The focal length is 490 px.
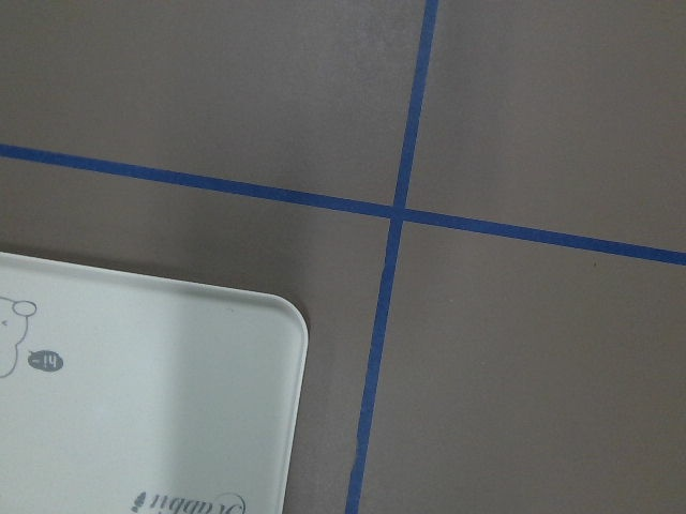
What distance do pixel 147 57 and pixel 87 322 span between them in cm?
22.2

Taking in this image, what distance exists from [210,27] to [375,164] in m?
0.178

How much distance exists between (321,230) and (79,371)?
0.223 m

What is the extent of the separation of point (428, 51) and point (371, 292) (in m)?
0.206

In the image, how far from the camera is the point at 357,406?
398 millimetres

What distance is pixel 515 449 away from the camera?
39.8 cm

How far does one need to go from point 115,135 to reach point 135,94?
3.8 cm

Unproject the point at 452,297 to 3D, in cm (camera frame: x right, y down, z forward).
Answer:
(8.9, 3.4, 40.3)

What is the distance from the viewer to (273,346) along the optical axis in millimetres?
396

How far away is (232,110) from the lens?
40.7cm

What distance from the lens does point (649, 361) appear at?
1.320ft

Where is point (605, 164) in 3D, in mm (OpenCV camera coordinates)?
(217, -75, 409)

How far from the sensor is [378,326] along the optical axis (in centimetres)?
40.1

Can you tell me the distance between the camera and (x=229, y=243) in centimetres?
40.2

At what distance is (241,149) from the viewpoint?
1.331 ft

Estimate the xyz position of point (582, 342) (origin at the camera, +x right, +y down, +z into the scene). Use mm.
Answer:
(195, 71, 403)

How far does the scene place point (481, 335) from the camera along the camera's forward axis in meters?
0.402

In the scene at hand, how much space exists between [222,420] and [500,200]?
0.286 meters
